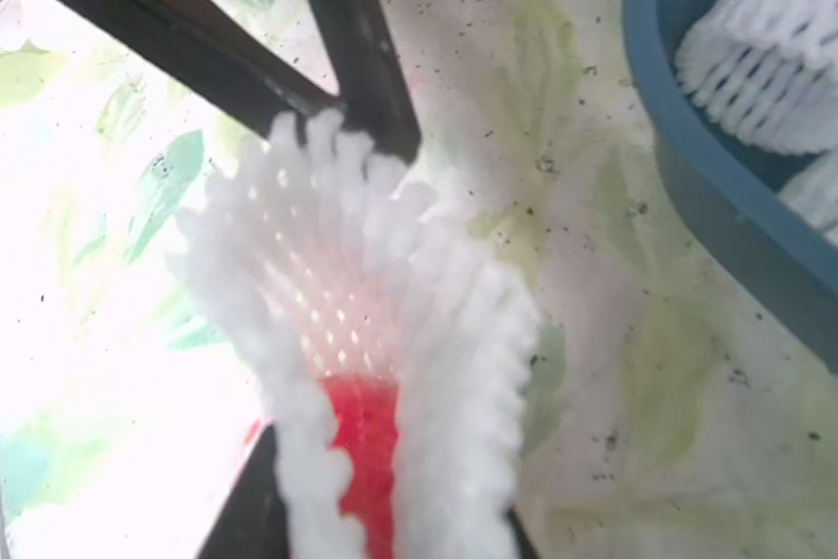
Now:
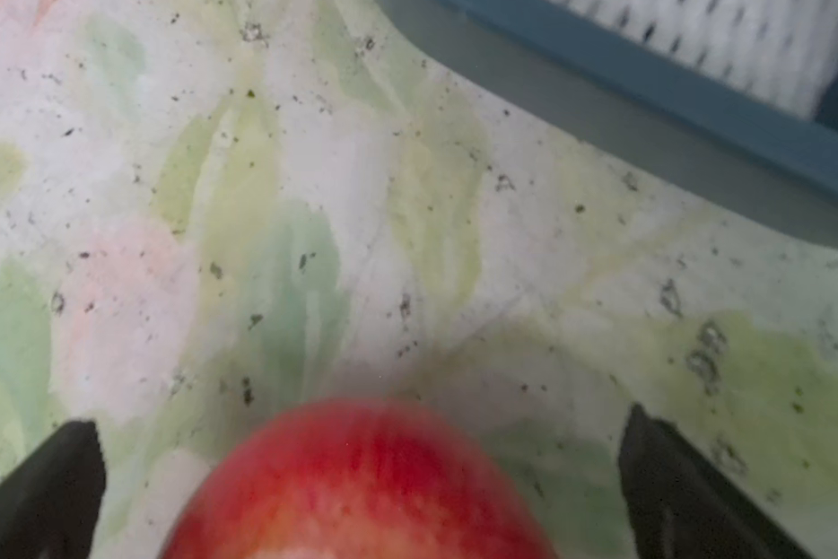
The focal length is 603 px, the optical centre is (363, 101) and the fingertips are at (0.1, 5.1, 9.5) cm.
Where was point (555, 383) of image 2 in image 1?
out of view
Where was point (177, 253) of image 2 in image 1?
[432, 306]
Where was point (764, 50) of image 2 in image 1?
out of view
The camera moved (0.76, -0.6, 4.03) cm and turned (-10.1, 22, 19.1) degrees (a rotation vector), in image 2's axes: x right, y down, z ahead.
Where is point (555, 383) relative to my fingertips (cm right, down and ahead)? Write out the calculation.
In image 1: out of view, so can't triangulate
Depth by eye: about 11.9 cm
Right of the camera: about 3.8 cm
Down from the camera: about 5.2 cm
From the fingertips = (right, down, depth) - fingertips = (3.8, 5.2, 11.9) - (0.1, 5.1, 9.5) = (3.7, 0.1, 2.4) cm
Is that point where the fingertips would close? no
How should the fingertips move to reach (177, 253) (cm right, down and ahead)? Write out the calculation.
In image 1: (432, 306)
Lens distortion: small, but non-square pixels can throw off triangulation
Depth by eye: about 13.0 cm
Right of the camera: about -4.0 cm
Down from the camera: about 3.0 cm
From the fingertips = (right, down, depth) - fingertips = (-4.0, 3.0, 13.0) - (0.1, 5.1, 9.5) = (-4.1, -2.1, 3.5) cm
Is that point where the fingertips would close? no
